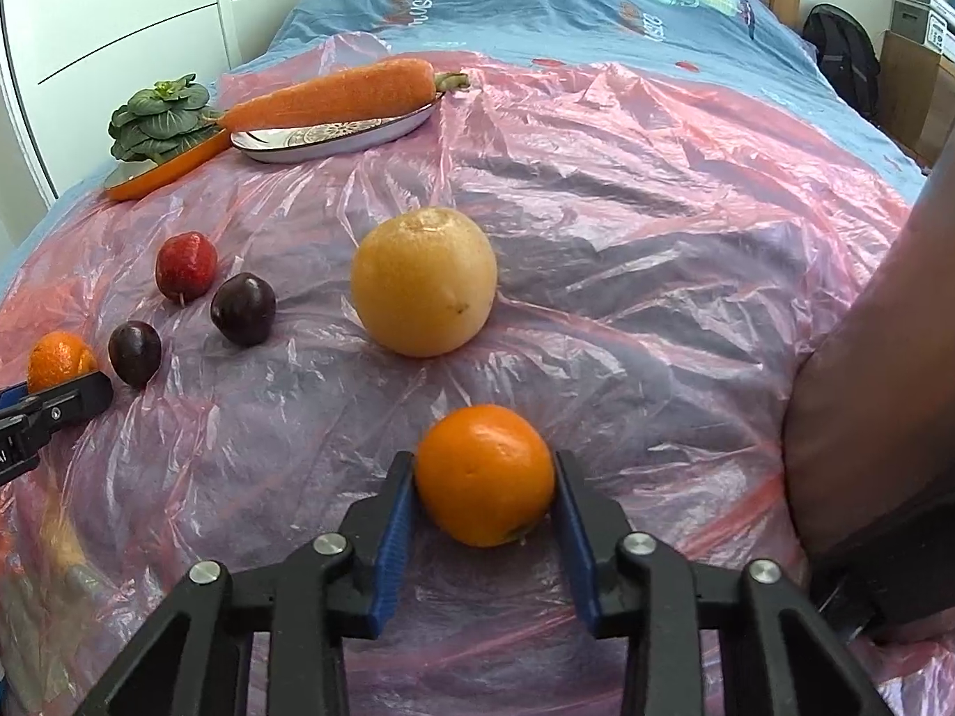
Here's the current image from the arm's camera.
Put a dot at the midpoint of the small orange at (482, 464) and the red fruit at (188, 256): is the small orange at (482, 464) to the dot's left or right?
Right

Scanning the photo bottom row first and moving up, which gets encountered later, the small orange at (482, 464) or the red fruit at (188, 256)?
The red fruit

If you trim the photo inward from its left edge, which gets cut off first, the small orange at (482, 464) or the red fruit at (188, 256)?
The red fruit

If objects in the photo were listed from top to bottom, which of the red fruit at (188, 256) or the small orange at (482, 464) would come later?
The small orange

